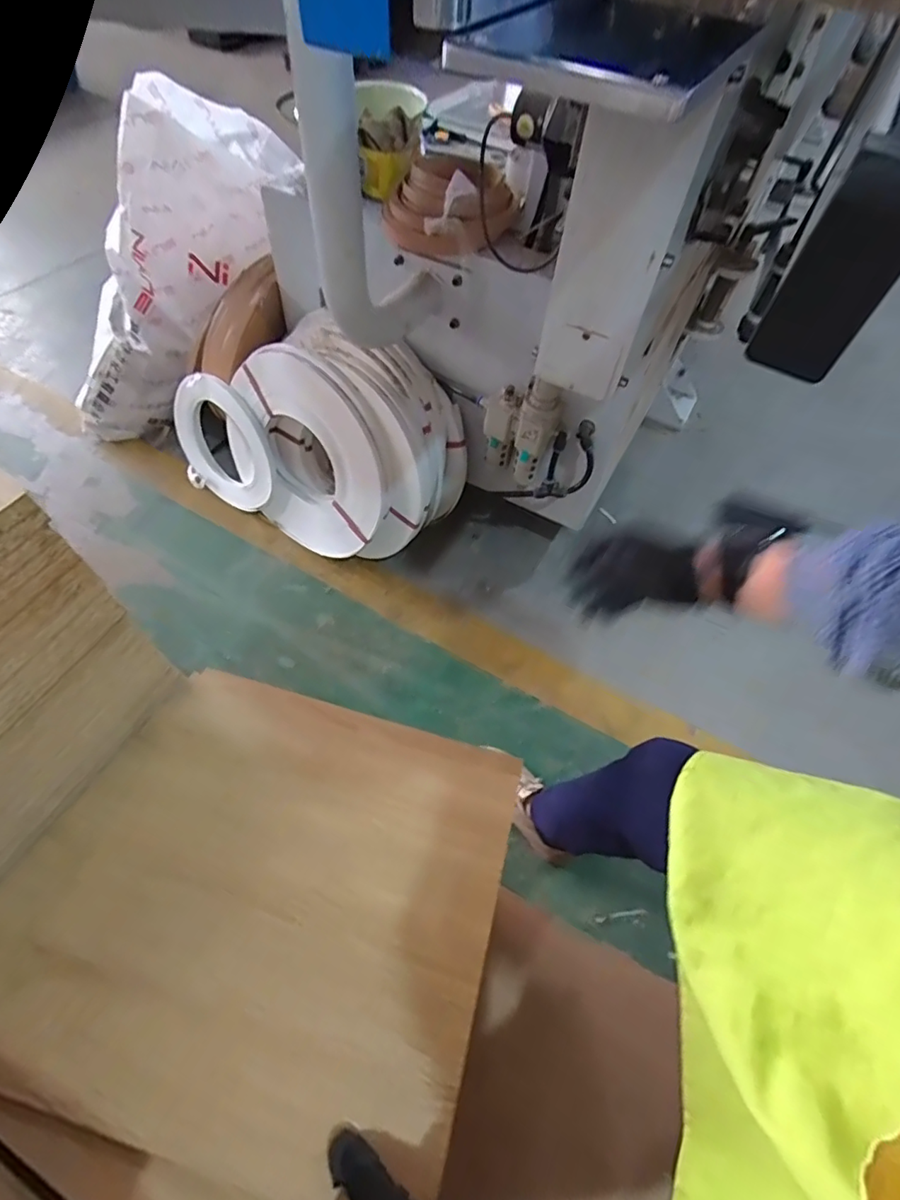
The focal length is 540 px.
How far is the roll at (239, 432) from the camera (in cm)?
119.6
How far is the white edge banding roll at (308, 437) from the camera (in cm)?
105.5
